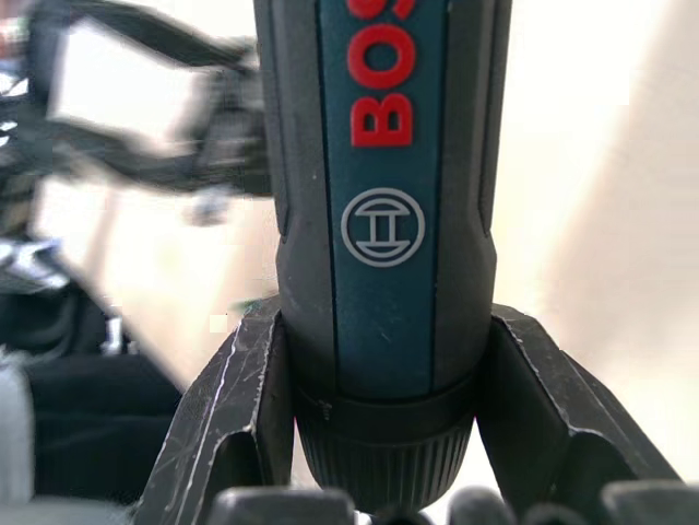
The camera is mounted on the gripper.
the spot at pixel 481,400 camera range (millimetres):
80
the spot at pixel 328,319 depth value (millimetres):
65
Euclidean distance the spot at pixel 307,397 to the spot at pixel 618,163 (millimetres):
122
